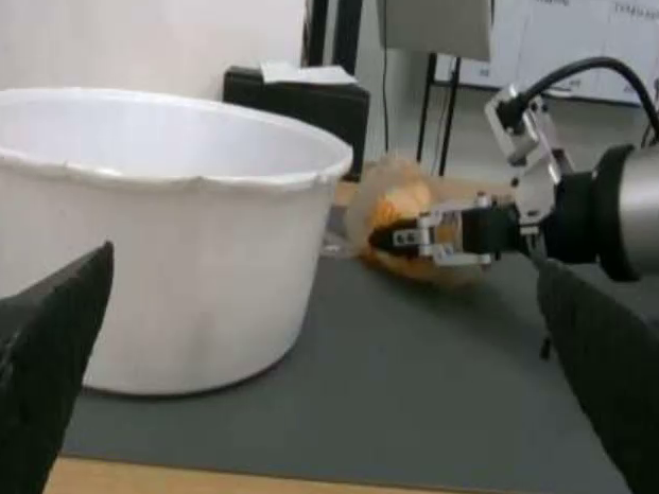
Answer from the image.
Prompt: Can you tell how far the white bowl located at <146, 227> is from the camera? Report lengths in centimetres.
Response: Around 21.7 centimetres.

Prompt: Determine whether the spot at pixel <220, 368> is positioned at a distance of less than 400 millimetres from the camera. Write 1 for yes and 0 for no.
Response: 1

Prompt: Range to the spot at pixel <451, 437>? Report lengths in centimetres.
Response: 27.9 centimetres or so.

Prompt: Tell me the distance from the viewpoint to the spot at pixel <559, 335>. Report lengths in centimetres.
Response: Close to 11.9 centimetres.

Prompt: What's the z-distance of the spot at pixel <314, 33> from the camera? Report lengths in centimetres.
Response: Somewhere near 143.9 centimetres.

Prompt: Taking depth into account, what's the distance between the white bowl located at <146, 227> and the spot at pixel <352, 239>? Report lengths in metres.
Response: Close to 0.267 metres.

